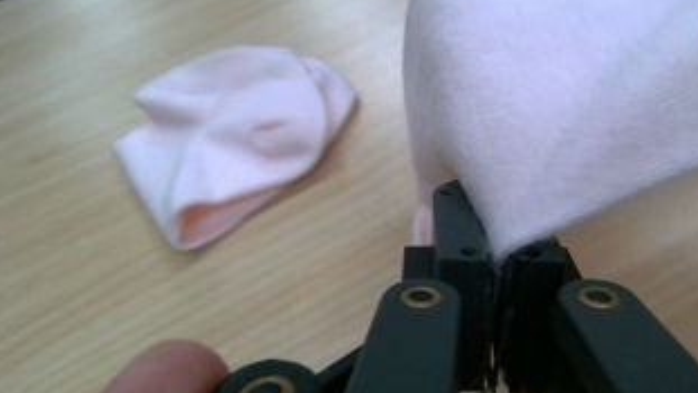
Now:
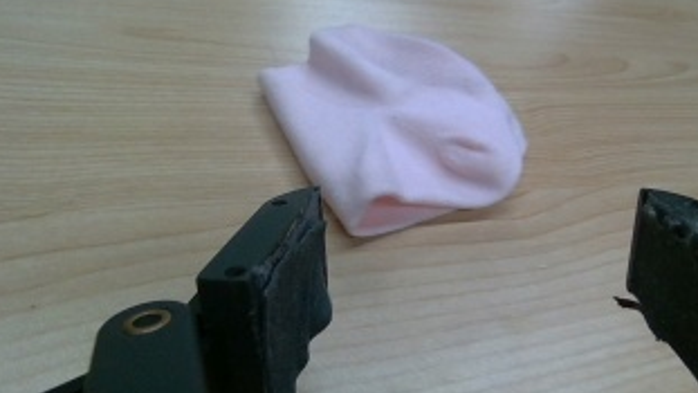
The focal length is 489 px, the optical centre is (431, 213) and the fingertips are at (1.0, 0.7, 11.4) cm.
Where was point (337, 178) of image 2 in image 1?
[160, 207]
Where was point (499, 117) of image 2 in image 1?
[303, 85]
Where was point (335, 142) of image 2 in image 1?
[161, 177]
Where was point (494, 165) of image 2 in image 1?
[296, 132]
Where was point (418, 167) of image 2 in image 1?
[240, 165]
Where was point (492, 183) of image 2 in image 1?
[303, 148]
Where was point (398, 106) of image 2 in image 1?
[215, 120]
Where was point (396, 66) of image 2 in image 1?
[206, 86]
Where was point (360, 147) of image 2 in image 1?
[175, 172]
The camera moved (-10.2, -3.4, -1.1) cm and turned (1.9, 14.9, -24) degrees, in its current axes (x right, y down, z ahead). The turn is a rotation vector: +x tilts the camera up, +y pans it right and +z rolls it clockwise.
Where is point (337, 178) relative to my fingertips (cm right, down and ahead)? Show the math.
Match in image 1: (160, 207)
Lens distortion: small
Corrected for the turn = (160, 207) rotated by (-1.9, -14.9, 24) degrees = (-3, 62)
Shift in x = -3 - 337 = -340 px
Pixels from centre = -3 - 431 = -434 px
Depth = (focal length · move right - pixels from centre · move ahead) / shift = (489 · (-10.2) - (-434) · (-1.1)) / (-340) = (-4987.8 - 477.4) / (-340) = -5465.2 / (-340) = 16.1 cm
Right of the camera = (x - centre x) · depth / focal length = (337 - 431) · 16.1 / 489 = -3.1 cm
Down from the camera = (y - centre y) · depth / focal length = (178 - 213) · 16.1 / 489 = -1.2 cm
From the fingertips = (right, down, depth) - fingertips = (-3.1, -1.2, 16.1) - (1.0, 0.7, 11.4) = (-4.1, -1.9, 4.7) cm
Is that point where the fingertips would close? no
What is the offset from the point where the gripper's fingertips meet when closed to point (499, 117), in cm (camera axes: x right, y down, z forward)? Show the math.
Match in image 1: (303, 85)
Lens distortion: small
Corrected for the turn = (303, 85) rotated by (-1.9, -14.9, 24) degrees = (229, 19)
Shift in x = 229 - 499 = -270 px
Pixels from centre = 229 - 431 = -202 px
Depth = (focal length · move right - pixels from centre · move ahead) / shift = (489 · (-10.2) - (-202) · (-1.1)) / (-270) = (-4987.8 - 222.2) / (-270) = -5210 / (-270) = 19.3 cm
Right of the camera = (x - centre x) · depth / focal length = (499 - 431) · 19.3 / 489 = 2.7 cm
Down from the camera = (y - centre y) · depth / focal length = (117 - 213) · 19.3 / 489 = -3.8 cm
From the fingertips = (right, down, depth) - fingertips = (2.7, -3.8, 19.3) - (1.0, 0.7, 11.4) = (1.7, -4.5, 7.9) cm
Is that point where the fingertips would close? no
